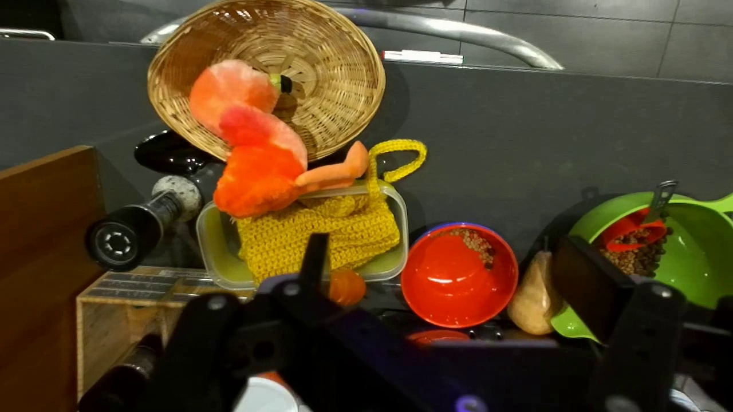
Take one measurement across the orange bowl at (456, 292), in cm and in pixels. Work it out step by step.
Actual size ~ 13.8 cm
Edge pixels: (407, 257), (513, 293)
Size in pixels = sqrt((513 - 407)**2 + (293 - 257)**2) = 112 px
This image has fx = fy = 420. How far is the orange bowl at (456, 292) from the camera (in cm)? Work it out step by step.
Distance = focal length * actual size / size in pixels = 420 * 13.8 / 112 = 51.8 cm
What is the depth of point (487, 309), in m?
0.527
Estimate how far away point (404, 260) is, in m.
0.483
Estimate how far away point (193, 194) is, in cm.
49.0
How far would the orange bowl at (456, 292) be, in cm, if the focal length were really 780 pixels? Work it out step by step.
Distance = focal length * actual size / size in pixels = 780 * 13.8 / 112 = 96.1 cm
